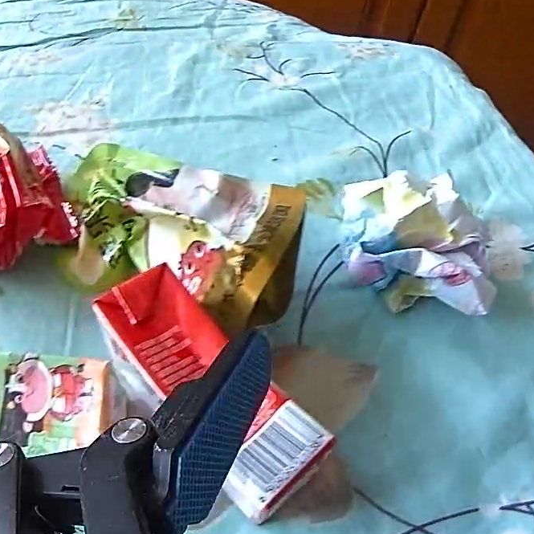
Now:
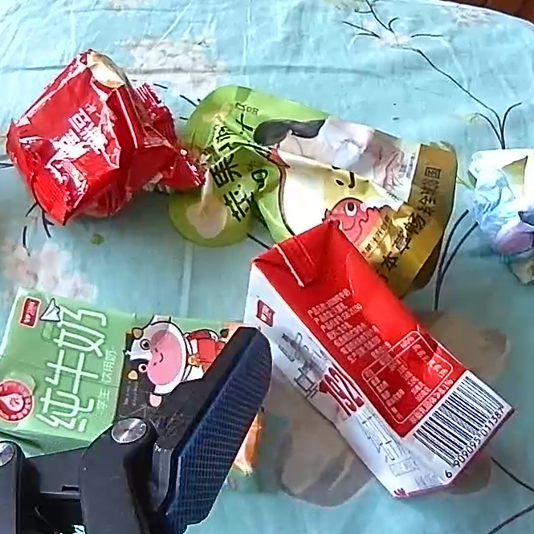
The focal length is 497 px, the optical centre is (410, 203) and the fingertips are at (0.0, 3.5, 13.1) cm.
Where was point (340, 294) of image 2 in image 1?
[171, 330]
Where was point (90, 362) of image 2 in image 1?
out of view
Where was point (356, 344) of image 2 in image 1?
[179, 377]
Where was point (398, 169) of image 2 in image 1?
[248, 209]
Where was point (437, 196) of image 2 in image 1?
[275, 233]
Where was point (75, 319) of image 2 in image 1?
out of view
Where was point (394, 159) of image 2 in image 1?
[246, 201]
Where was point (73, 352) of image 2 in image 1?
out of view
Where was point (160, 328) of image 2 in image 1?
[31, 364]
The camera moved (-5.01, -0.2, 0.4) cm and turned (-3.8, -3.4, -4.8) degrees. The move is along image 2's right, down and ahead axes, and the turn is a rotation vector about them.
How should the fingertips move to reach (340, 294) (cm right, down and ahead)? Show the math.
Match in image 1: (171, 330)
Lens distortion: too large to triangulate
Estimated depth ≈ 14.5 cm
Right of the camera = (x - centre x) × depth / focal length = (340 - 410) × 14.5 / 497 = -2.0 cm
Down from the camera = (y - centre y) × depth / focal length = (294 - 203) × 14.5 / 497 = 2.7 cm
From the fingertips = (right, down, depth) - fingertips = (-2.0, 2.7, 14.5) - (0.0, 3.5, 13.1) = (-2.0, -0.8, 1.4) cm
If I closed now, would that point be between the fingertips? no
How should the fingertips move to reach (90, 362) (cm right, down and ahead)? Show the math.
Match in image 1: out of view, so can't triangulate
Estimated depth ≈ 11.8 cm
Right of the camera ≈ -9.4 cm
Down from the camera ≈ 4.7 cm
From the fingertips = (right, down, depth) - fingertips = (-9.4, 4.7, 11.8) - (0.0, 3.5, 13.1) = (-9.4, 1.2, -1.3) cm
If I closed now, would that point be between the fingertips? no
